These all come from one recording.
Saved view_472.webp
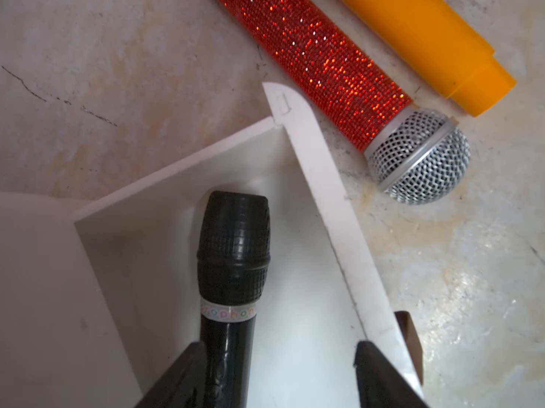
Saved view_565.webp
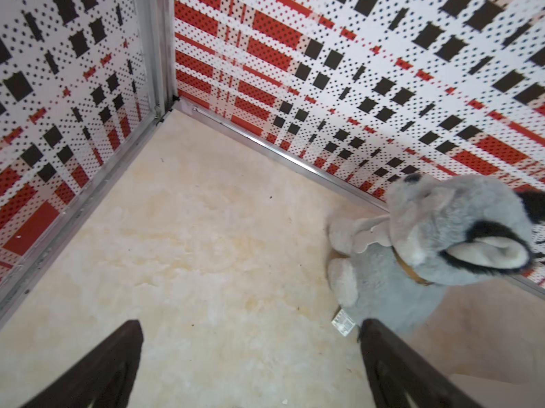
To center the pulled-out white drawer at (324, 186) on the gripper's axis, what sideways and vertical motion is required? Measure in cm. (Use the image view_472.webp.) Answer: Right: 2.0 centimeters / up: 4.8 centimeters
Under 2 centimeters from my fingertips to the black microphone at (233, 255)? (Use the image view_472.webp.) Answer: No
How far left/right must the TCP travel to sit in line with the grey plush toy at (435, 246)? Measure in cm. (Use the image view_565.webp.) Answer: Right: 17.4 centimeters
